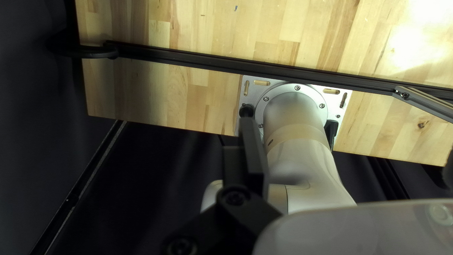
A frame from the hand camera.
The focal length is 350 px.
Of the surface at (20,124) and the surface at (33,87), the surface at (20,124) is higher.
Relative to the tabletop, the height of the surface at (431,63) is 0 millimeters.
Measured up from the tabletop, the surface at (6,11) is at 60 millimeters.
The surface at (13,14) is 48 millimeters above the tabletop.
